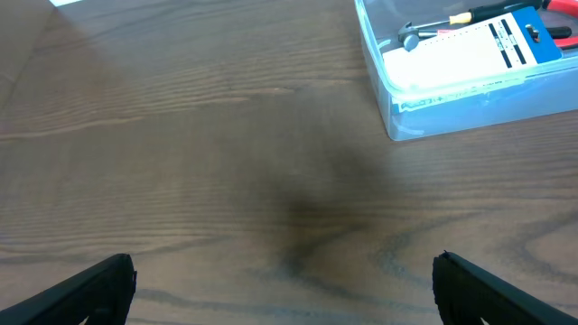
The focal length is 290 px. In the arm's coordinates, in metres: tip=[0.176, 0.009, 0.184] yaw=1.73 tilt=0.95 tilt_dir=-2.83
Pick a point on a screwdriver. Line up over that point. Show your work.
Screwdriver: at (479, 13)
Going straight down, the gripper lands at: (333, 297)
Gap right in the picture ≈ 0.196 m
Gap up in the picture ≈ 0.314 m
Picture right, in the arm's axes = (cos(yaw), sin(yaw)) = (cos(1.73), sin(1.73)) = (-0.159, 0.987)
Picture up, in the arm's axes = (-sin(yaw), cos(yaw)) = (-0.987, -0.159)
Move = gap right * picture right + gap up * picture up = 0.196 * (-0.159, 0.987) + 0.314 * (-0.987, -0.159) = (-0.341, 0.144) m
New position = tip + move = (0.176, 0.009) + (-0.341, 0.144) = (-0.165, 0.153) m
Length of the move = sqrt((-0.341)^2 + 0.144^2) = 0.370 m
Lined up already (within 0.02 m)? 0.370 >= 0.02, so no
